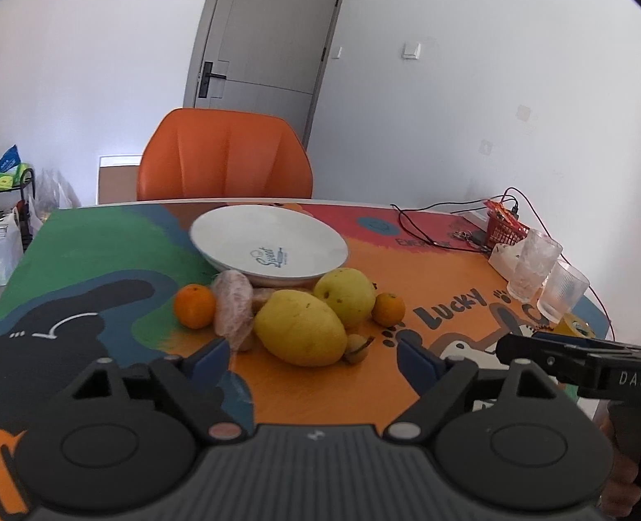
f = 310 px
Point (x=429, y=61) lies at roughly 108.0 centimetres from the camera.
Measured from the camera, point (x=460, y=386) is 7.7 centimetres away.
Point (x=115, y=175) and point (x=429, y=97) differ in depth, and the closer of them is point (x=429, y=97).
